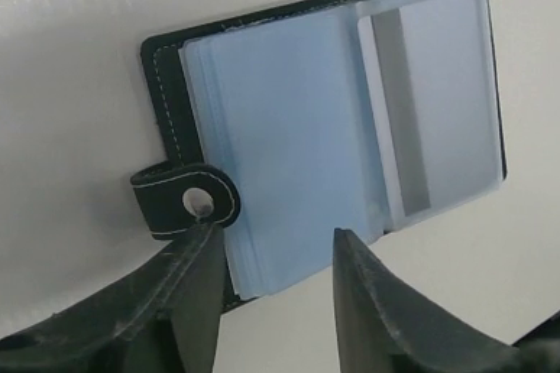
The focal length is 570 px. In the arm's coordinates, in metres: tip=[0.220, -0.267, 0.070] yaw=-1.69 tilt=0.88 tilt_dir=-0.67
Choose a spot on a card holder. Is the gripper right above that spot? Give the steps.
Card holder: pixel (343, 110)
Where the gripper would land: (228, 208)
Error right in the picture ≈ 0.058 m
Error up in the picture ≈ 0.026 m
Picture right, in the arm's axes = (cos(yaw), sin(yaw)) = (cos(-1.69), sin(-1.69)) = (-0.119, -0.993)
Picture up, in the arm's axes = (-sin(yaw), cos(yaw)) = (0.993, -0.119)
Move = error right × picture right + error up × picture up = 0.058 × (-0.119, -0.993) + 0.026 × (0.993, -0.119) = (0.019, -0.061) m
Goal = tip + move = (0.220, -0.267) + (0.019, -0.061) = (0.239, -0.328) m
Length of the move = √(0.019² + (-0.061)²) = 0.064 m
Lined up (within 0.02 m)? 0.064 ≥ 0.02, so no
